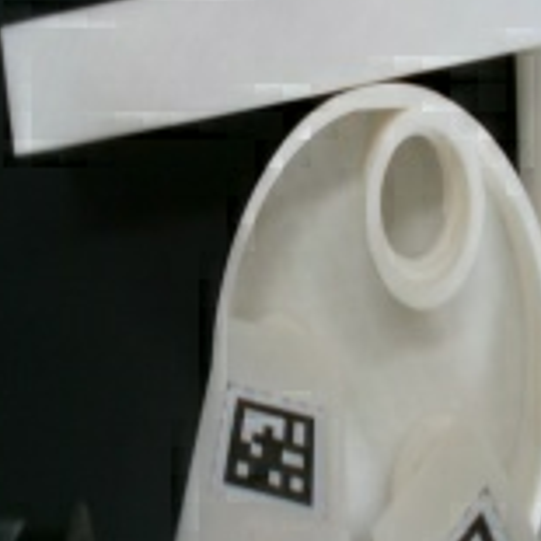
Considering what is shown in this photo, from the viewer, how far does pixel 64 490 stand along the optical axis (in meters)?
0.200

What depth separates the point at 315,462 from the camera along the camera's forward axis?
130 millimetres

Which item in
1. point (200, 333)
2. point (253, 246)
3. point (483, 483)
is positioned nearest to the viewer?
point (483, 483)

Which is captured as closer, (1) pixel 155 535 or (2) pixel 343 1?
(2) pixel 343 1

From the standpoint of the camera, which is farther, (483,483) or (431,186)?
(431,186)

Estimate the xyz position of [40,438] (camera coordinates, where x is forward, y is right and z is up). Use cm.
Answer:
(19.9, -8.2, -3.3)

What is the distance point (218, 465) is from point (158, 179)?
8.0cm

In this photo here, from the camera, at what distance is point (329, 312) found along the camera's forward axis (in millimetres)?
182

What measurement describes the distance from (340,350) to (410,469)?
3.1 cm

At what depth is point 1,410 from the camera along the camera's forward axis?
0.199 metres

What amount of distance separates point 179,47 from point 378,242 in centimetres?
6.5

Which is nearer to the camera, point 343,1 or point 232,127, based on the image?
point 343,1

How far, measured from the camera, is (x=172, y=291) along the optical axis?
7.55 inches

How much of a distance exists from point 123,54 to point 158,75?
0.010m

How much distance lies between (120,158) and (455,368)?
119mm

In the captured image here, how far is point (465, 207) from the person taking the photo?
6.32 inches

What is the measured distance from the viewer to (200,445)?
0.130 metres

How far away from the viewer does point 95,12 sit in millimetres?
156

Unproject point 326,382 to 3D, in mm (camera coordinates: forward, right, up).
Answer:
(150, 15, -17)

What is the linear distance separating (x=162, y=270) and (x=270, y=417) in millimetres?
68

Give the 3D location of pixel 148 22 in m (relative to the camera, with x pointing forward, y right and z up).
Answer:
(0.155, -0.034, 0.039)

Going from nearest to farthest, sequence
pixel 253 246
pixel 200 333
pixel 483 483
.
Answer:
pixel 483 483
pixel 253 246
pixel 200 333

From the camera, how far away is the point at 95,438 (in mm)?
198
